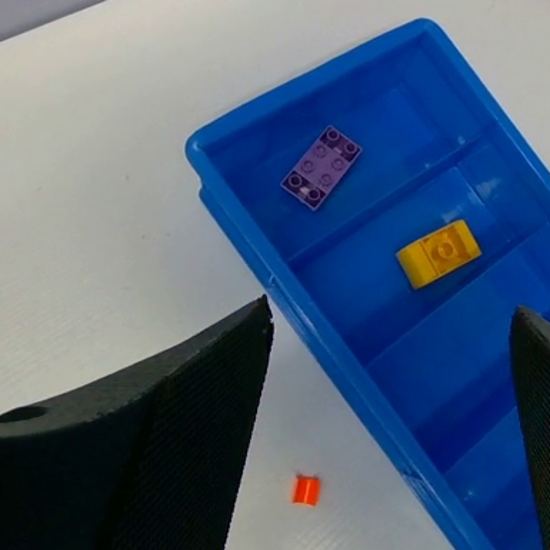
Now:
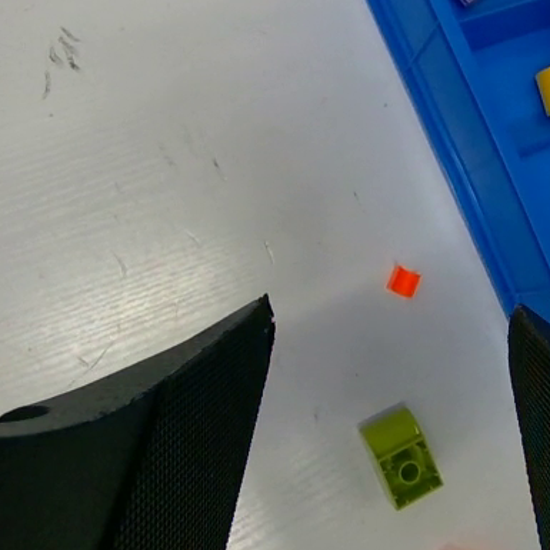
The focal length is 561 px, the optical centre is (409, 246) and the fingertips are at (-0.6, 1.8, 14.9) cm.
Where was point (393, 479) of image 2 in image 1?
out of view
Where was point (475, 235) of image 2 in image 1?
[366, 422]
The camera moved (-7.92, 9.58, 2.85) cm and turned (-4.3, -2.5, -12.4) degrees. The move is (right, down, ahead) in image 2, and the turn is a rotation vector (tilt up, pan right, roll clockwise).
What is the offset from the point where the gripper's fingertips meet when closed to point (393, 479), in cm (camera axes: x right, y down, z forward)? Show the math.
Same point in image 1: out of view, so can't triangulate
Depth ≈ 32.6 cm
Right of the camera = (x - centre x) * depth / focal length = (393 - 409) * 32.6 / 561 = -0.9 cm
Down from the camera = (y - centre y) * depth / focal length = (479 - 246) * 32.6 / 561 = 13.5 cm
Offset = (right, down, depth) - fingertips = (-0.9, 13.5, 32.6) - (-0.6, 1.8, 14.9) = (-0.3, 11.7, 17.7) cm
Between the fingers? no
